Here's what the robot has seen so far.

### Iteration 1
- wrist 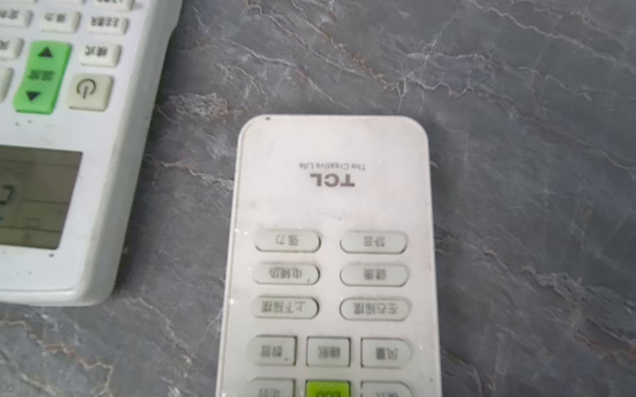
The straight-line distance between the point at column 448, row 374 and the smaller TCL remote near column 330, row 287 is 1.7 inches.
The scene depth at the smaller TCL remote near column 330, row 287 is 3.6 inches.
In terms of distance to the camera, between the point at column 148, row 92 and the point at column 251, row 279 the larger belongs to the point at column 148, row 92.

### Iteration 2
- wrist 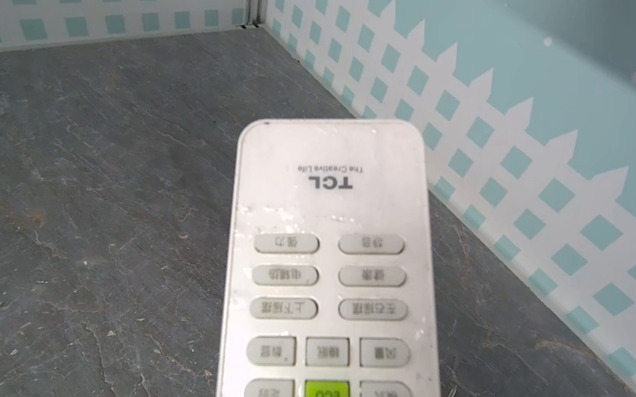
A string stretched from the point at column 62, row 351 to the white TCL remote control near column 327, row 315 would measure 12.0 inches.
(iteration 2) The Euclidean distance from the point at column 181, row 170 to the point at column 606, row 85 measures 18.6 inches.
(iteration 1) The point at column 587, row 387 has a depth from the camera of 3.8 inches.

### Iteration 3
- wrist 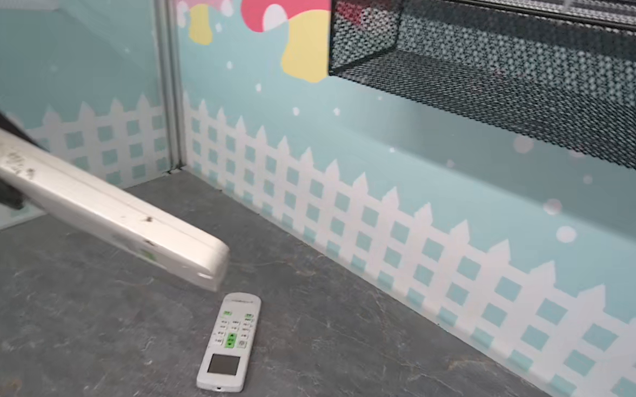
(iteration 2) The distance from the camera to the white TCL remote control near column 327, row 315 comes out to 3.6 inches.
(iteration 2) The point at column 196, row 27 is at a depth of 30.2 inches.

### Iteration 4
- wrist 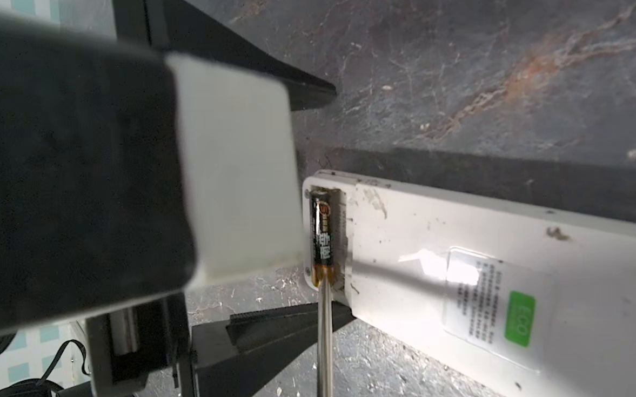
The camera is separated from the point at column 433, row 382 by 5.6 inches.
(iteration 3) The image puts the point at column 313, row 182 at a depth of 27.5 inches.
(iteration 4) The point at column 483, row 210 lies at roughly 4.3 inches from the camera.
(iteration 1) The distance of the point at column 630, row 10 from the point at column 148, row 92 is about 6.9 inches.
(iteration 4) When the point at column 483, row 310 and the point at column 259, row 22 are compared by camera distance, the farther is the point at column 259, row 22.
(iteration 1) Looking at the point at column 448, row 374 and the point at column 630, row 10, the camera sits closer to the point at column 448, row 374.
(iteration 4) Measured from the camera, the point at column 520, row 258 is 4.0 inches away.
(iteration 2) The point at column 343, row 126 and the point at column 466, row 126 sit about 17.7 inches from each other.
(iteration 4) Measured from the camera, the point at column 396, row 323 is 5.3 inches away.
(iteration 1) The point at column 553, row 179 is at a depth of 4.6 inches.
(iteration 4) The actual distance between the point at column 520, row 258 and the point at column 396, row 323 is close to 2.0 inches.
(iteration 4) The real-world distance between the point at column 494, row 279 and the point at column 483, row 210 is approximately 0.8 inches.
